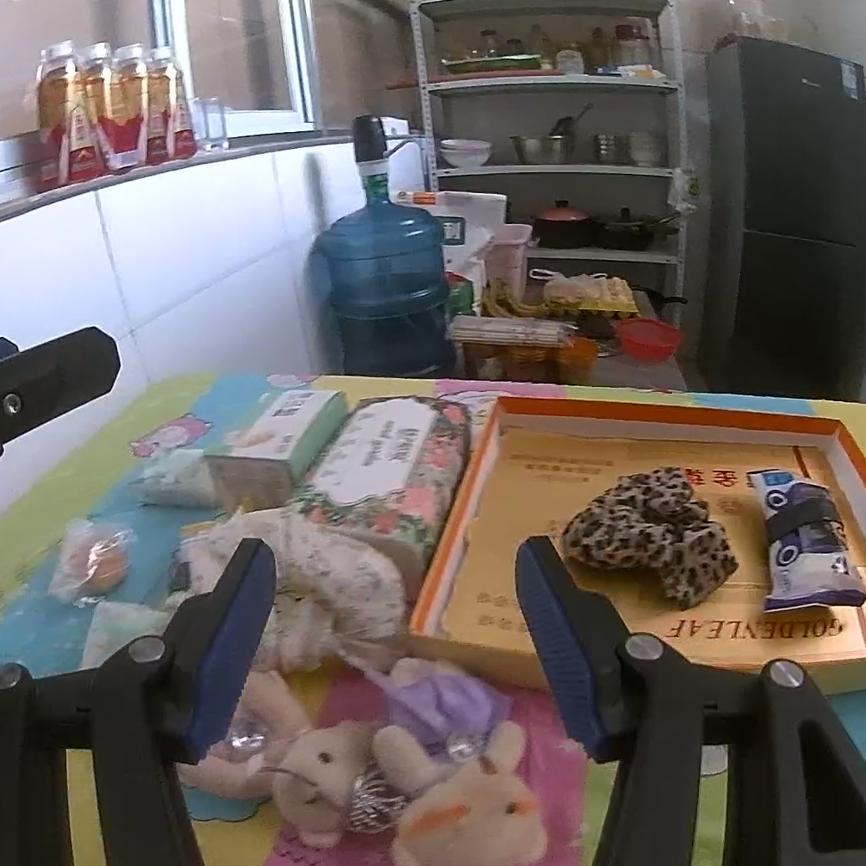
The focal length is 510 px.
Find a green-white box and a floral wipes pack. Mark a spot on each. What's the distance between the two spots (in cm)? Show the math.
Green-white box: at (280, 449), depth: about 30.4 cm
Floral wipes pack: at (397, 474), depth: about 28.2 cm
Gap across the image: about 7.2 cm
Depth gap = 30.4 - 28.2 = 2.2 cm
Distance = sqrt(gap across the image^2 + depth gap^2) = sqrt(7.2^2 + 2.2^2) = 7.5 cm
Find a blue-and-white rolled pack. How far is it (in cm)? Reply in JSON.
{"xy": [807, 541], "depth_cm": 21.5}
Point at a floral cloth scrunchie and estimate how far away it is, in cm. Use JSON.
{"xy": [322, 583], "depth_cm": 22.6}
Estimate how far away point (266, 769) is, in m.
0.169
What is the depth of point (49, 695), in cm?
6.1
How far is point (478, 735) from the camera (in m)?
0.172
